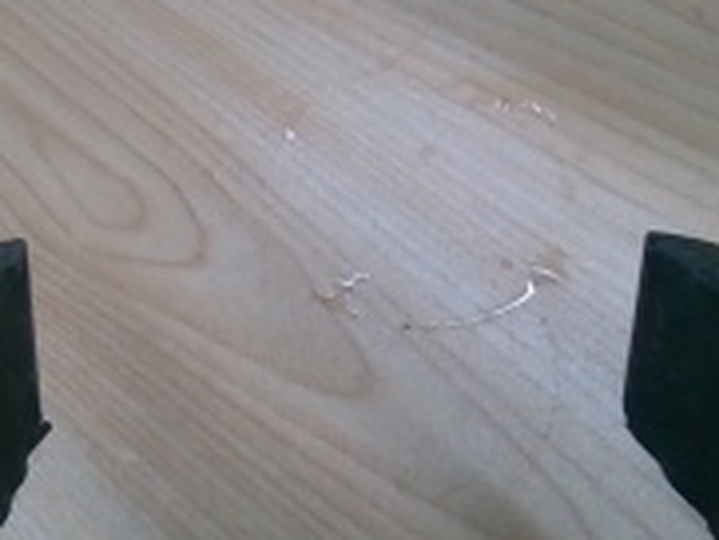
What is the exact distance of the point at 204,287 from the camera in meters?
0.145

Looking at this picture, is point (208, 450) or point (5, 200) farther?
point (5, 200)

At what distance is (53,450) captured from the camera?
131 millimetres

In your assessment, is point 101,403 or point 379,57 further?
point 379,57

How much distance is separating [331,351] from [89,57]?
8.2 centimetres

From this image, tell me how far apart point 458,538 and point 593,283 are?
1.87 inches

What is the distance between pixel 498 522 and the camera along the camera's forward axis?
0.128 metres

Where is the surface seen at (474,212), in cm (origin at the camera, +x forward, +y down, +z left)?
(15.3, -1.0, -1.9)

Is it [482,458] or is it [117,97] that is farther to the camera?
[117,97]

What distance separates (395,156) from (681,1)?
0.226 feet

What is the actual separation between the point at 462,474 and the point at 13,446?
6.9 cm

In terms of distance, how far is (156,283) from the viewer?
145 mm

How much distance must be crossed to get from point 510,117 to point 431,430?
63mm

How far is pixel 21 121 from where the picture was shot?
163mm

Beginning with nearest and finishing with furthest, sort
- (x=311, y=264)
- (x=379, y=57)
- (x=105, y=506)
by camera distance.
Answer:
(x=105, y=506), (x=311, y=264), (x=379, y=57)

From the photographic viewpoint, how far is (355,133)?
161mm

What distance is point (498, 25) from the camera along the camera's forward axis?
17.5 centimetres

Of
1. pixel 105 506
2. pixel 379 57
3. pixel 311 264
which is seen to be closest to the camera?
pixel 105 506

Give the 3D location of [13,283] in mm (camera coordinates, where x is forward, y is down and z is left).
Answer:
(82, 1, 34)

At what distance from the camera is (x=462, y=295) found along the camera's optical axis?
14.5 centimetres

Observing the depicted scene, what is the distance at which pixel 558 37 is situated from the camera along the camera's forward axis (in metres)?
0.173

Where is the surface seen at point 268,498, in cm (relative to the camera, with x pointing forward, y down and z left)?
(12.8, 3.4, 1.4)
